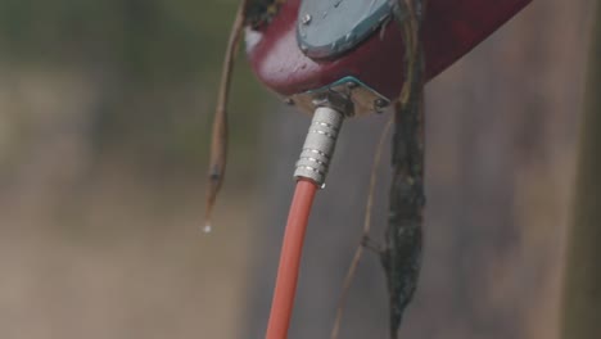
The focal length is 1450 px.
1. Guess how far the ribbed metal fitting is from the lens. Measure in metres. Digits only.
0.772
2. What distance separates the metal bracket from the camera, in metres? Digits only.
0.787
3. How far does the point at (x=452, y=22) lie from the point of view of this shot, in metres? Digits only.
0.778
4. Calculate the distance from the metal bracket at (x=347, y=95) to the ribbed metal fitting at (x=319, y=145). Measure in metres. Digits only.
0.035
